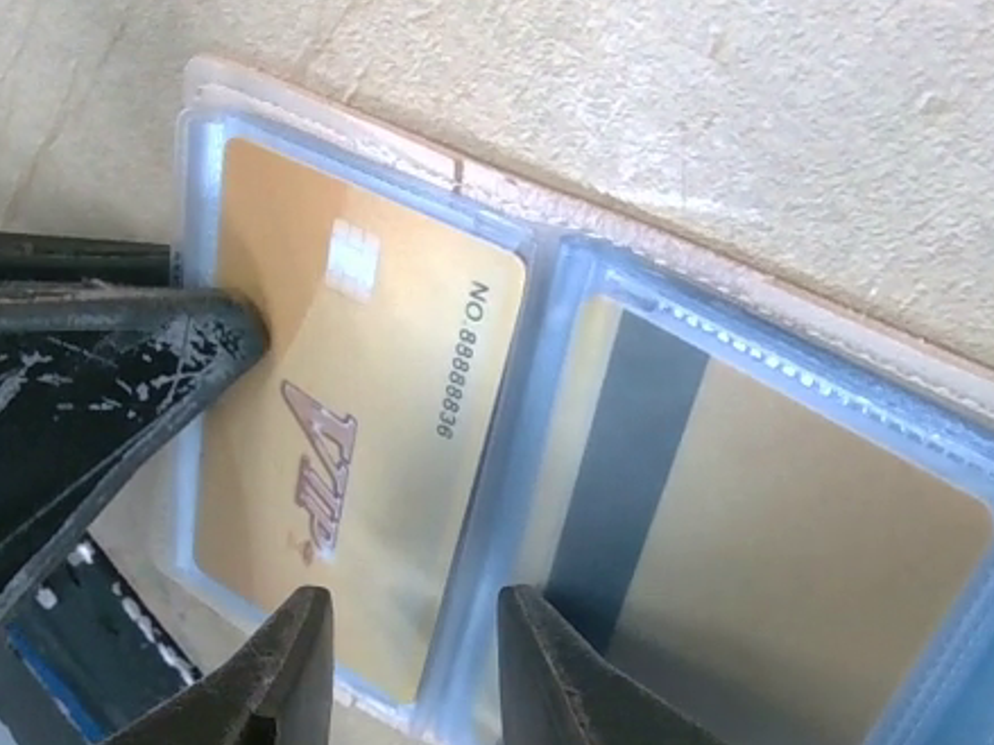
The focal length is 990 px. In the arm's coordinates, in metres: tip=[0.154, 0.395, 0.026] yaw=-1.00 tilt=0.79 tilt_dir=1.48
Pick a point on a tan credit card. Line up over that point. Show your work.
Tan credit card: at (804, 544)
Going straight down, the gripper lands at: (475, 564)
Gap right in the picture ≈ 0.051 m
Gap up in the picture ≈ 0.020 m
Picture right, in the arm's axes = (cos(yaw), sin(yaw)) = (cos(-1.00), sin(-1.00)) = (0.540, -0.841)
Picture up, in the arm's axes = (-sin(yaw), cos(yaw)) = (0.841, 0.540)
Move = gap right × picture right + gap up × picture up = 0.051 × (0.540, -0.841) + 0.020 × (0.841, 0.540) = (0.044, -0.032) m
Goal = tip + move = (0.154, 0.395) + (0.044, -0.032) = (0.198, 0.363) m
Distance to move = √(0.044² + (-0.032)²) = 0.054 m
Already lined up (within 0.02 m)? 0.054 ≥ 0.02, so no
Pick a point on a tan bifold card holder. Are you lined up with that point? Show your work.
Tan bifold card holder: at (897, 564)
Going straight down, the gripper lands at: (475, 564)
Gap right in the picture ≈ 0.062 m
Gap up in the picture ≈ 0.021 m
Picture right, in the arm's axes = (cos(yaw), sin(yaw)) = (cos(-1.00), sin(-1.00)) = (0.540, -0.841)
Picture up, in the arm's axes = (-sin(yaw), cos(yaw)) = (0.841, 0.540)
Move = gap right × picture right + gap up × picture up = 0.062 × (0.540, -0.841) + 0.021 × (0.841, 0.540) = (0.051, -0.041) m
Goal = tip + move = (0.154, 0.395) + (0.051, -0.041) = (0.205, 0.354) m
Distance to move = √(0.051² + (-0.041)²) = 0.065 m
Lined up (within 0.02 m)? 0.065 ≥ 0.02, so no
